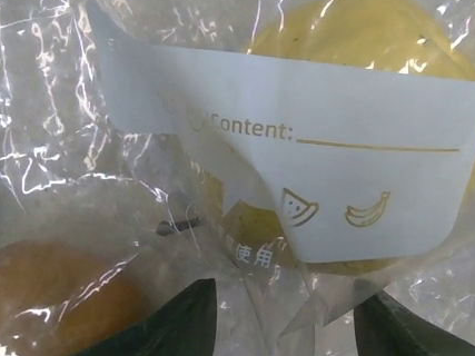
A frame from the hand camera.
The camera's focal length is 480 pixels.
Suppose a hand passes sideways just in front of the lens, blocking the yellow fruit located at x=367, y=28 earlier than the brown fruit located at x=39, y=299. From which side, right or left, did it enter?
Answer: right
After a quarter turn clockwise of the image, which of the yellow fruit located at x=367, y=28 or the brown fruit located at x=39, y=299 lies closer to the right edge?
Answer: the yellow fruit
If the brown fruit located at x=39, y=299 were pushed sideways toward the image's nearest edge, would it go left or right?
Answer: left
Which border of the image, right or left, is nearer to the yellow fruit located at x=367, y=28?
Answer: right
